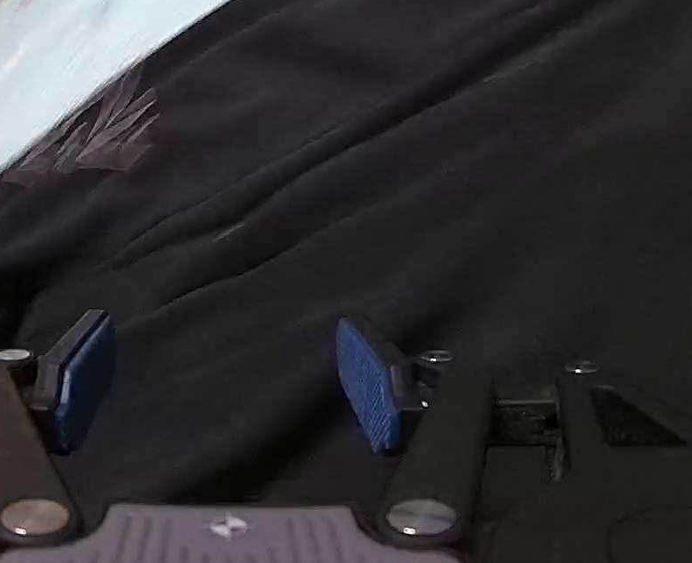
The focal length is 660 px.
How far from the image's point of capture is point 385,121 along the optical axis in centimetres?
29.2

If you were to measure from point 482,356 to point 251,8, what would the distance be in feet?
1.05

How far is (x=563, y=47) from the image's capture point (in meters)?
0.26

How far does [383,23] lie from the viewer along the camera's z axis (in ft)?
1.11

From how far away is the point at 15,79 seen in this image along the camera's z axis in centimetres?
76.4

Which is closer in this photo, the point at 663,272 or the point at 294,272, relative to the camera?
the point at 663,272

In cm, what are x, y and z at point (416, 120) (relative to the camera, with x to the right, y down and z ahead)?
(3.2, -6.9, 27.9)

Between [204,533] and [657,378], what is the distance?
0.16 metres

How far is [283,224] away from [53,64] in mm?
568

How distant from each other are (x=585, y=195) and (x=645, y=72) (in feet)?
0.20

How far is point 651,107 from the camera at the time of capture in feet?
0.73

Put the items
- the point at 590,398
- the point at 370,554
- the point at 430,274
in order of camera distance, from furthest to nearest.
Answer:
the point at 430,274 → the point at 590,398 → the point at 370,554

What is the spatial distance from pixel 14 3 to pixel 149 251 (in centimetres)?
113.1

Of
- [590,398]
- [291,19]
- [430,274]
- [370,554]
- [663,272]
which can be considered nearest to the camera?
[370,554]

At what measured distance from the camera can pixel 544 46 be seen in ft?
0.88

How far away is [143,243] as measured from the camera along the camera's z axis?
0.32 metres

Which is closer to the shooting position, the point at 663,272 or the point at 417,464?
the point at 417,464

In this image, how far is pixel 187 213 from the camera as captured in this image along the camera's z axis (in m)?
0.32

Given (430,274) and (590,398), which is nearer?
(590,398)

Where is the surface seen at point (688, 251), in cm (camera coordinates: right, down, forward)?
(11.1, -0.5, 19.1)

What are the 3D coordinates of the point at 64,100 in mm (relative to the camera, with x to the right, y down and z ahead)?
(-283, -180, 599)

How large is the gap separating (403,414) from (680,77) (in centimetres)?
19.8

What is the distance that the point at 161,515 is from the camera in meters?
0.06
